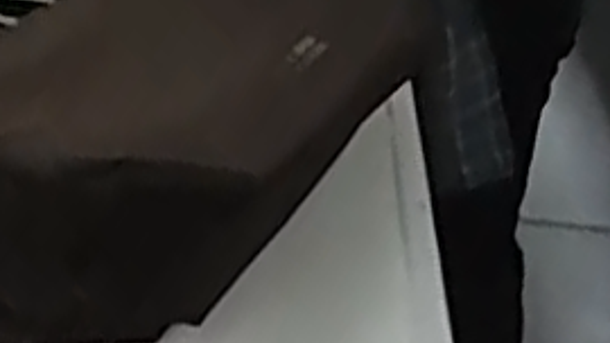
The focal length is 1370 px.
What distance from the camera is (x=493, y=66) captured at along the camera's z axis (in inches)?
49.69

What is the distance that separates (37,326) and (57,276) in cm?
4.6

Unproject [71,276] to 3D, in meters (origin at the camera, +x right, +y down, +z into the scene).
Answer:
(-0.116, 0.052, 0.677)

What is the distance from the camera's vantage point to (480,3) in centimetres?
122.8

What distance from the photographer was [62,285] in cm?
68.2

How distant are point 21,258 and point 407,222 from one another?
29.0 centimetres

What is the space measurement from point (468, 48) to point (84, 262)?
2.151ft

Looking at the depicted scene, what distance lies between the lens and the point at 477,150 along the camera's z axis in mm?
1251

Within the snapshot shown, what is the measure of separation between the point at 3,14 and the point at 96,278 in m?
0.313

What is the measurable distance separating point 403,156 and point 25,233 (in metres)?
0.333

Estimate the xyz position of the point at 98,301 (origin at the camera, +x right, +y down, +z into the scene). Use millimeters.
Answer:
(-105, 66, 692)

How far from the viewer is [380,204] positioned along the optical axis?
2.894 feet

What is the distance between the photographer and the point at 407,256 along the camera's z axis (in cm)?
84.3

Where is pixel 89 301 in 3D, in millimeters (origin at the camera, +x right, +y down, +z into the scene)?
(-110, 66, 693)

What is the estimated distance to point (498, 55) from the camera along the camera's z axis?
4.172ft

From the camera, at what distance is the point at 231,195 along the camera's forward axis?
2.172 feet

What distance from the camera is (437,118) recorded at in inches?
48.96
